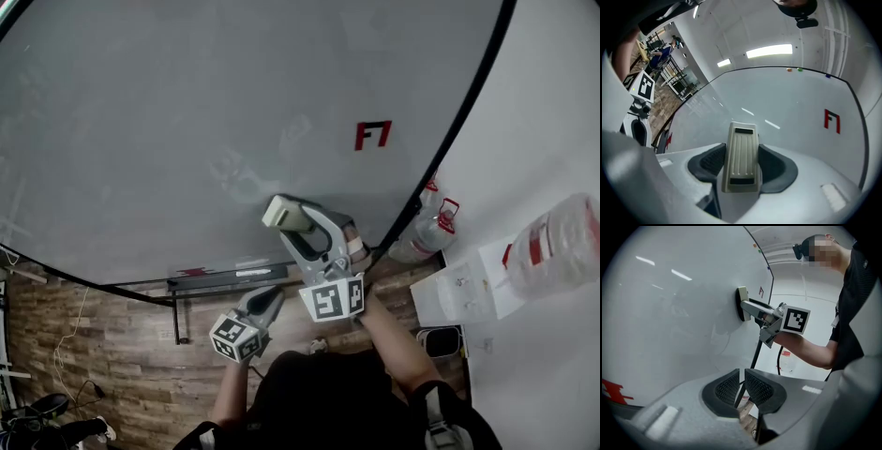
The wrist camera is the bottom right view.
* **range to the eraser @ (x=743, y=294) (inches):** 7
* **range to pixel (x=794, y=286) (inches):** 36
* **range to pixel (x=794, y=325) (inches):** 5
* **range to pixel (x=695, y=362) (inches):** 6
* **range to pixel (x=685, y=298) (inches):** 4
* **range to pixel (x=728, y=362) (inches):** 10
